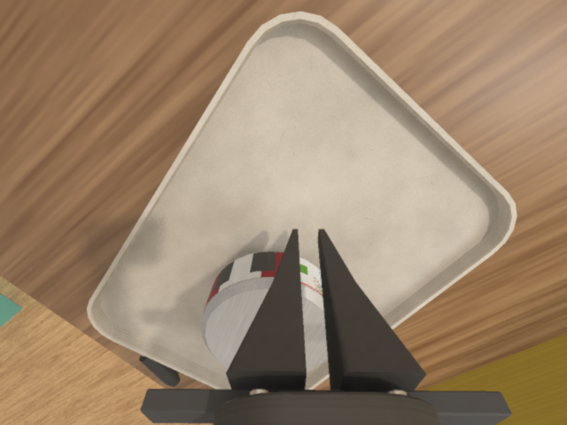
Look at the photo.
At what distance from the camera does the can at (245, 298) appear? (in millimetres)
156 mm
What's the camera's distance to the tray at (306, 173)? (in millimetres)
160 mm
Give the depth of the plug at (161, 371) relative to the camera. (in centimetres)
22.6 cm
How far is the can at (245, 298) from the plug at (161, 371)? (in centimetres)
13.1 cm
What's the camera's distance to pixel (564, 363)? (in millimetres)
452 mm
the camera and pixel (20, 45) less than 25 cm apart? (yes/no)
yes
